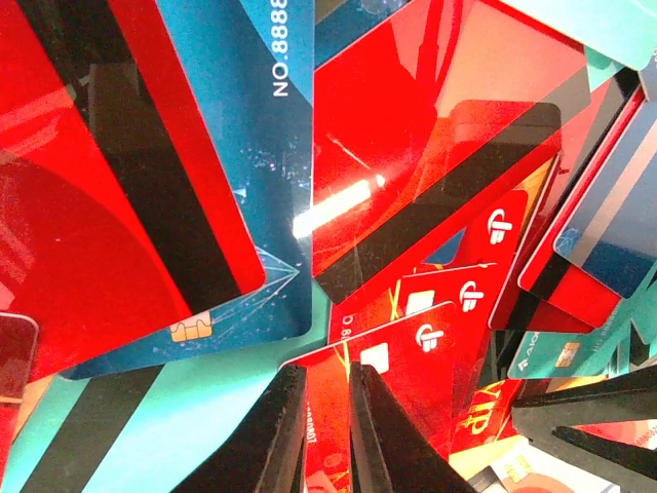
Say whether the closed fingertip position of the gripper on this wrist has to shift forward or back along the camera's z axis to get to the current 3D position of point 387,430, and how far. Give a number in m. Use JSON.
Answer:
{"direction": "back", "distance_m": 0.033}

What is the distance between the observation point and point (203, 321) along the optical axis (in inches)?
3.41

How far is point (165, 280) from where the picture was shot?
0.259 feet

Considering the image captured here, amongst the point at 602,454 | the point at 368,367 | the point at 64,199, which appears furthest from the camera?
the point at 602,454

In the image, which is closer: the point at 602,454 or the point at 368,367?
the point at 368,367

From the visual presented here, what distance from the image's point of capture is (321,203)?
8.6 cm

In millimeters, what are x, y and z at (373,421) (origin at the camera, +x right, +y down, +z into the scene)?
(8, 29, 66)

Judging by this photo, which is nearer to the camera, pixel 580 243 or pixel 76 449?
pixel 76 449

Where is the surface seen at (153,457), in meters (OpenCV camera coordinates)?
(-0.043, 0.053, 0.099)

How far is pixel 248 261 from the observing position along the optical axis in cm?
8.4

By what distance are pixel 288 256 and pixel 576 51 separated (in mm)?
84

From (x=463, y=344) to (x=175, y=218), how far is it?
0.096m

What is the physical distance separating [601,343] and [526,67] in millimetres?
120

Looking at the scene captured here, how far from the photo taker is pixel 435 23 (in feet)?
0.258

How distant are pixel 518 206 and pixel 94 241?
0.102m

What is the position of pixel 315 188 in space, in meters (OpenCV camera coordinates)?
(-0.002, -0.011, 0.084)

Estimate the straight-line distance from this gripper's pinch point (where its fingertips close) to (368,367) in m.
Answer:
0.012

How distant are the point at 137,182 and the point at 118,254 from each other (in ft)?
0.047

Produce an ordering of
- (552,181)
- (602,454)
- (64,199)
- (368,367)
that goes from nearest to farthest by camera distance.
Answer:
1. (64,199)
2. (368,367)
3. (552,181)
4. (602,454)

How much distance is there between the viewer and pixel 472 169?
0.098 meters

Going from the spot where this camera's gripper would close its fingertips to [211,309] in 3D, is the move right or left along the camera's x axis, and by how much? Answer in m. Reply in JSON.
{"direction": "left", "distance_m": 0.025}

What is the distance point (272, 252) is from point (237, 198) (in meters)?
0.014

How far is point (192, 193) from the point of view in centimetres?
7.4

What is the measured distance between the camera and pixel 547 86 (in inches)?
3.78

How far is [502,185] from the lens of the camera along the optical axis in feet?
0.342

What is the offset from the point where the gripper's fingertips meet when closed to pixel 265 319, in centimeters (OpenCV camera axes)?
(-1.4, -1.6, -0.3)

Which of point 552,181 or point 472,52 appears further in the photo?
point 552,181
